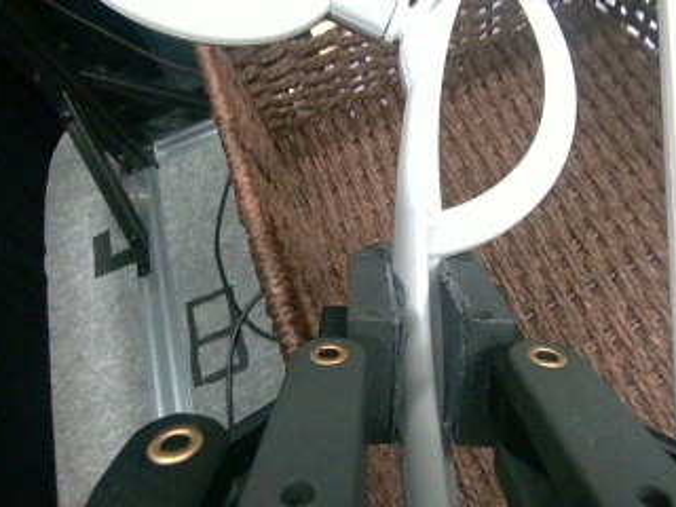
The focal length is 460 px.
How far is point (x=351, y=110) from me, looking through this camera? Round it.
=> The camera is 12 in from point (x=351, y=110).
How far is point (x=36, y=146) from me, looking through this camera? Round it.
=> The camera is 45 in from point (x=36, y=146).
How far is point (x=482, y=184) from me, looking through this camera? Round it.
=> The camera is 11 in from point (x=482, y=184).
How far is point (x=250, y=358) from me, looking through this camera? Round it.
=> The camera is 40 in from point (x=250, y=358).
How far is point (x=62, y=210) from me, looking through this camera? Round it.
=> The camera is 52 in from point (x=62, y=210).
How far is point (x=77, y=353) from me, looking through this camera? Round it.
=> The camera is 44 in from point (x=77, y=353).
